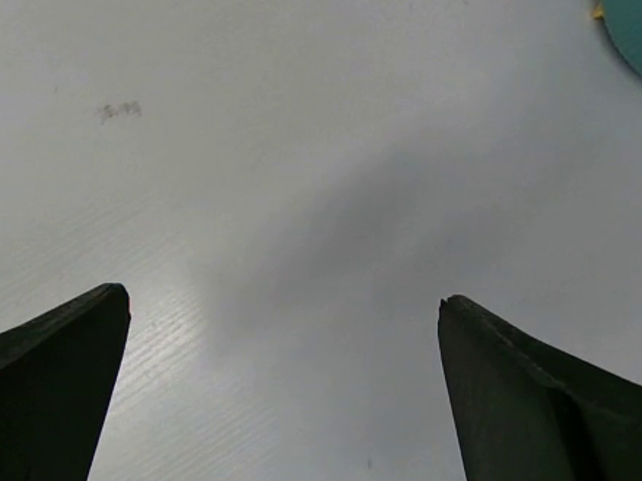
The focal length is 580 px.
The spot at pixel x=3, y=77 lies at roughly 35.3 centimeters from the camera.
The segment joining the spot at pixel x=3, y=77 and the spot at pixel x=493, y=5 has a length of 32.7 centimeters.
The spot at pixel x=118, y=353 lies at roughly 14.7 centimeters from the camera.
